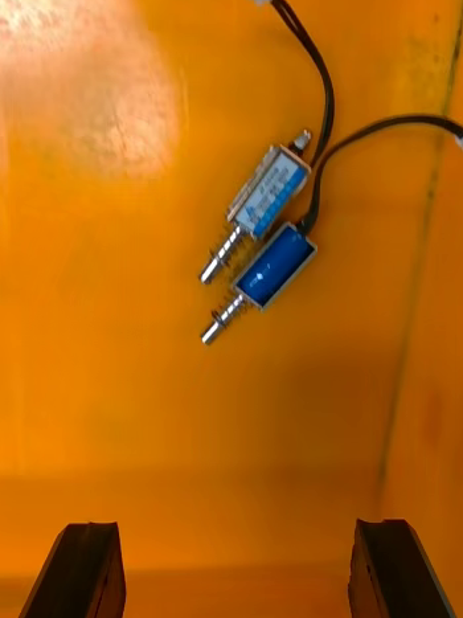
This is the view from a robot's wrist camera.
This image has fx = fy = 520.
> For this image, determine the depth of pixel (351, 477). Give it in cm. Digits only.
22.9
> How far is it from pixel (87, 510) over to pixel (451, 527), in cm? Digits only.
14.2
> Which one is closer up, pixel (229, 8) or pixel (87, 510)?
pixel (229, 8)
> I need to know which of pixel (451, 527) and pixel (204, 580) is farther from the camera.
pixel (204, 580)
> Tell me how far into the scene pixel (183, 216) sits, measured from the camera. Give it in cm. Digits only.
18.3
> Camera-to-pixel (402, 191) range, in cm? Digits only.
18.9
> Between pixel (204, 580) and pixel (351, 477), how far is it, in cm? Digits only.
8.1
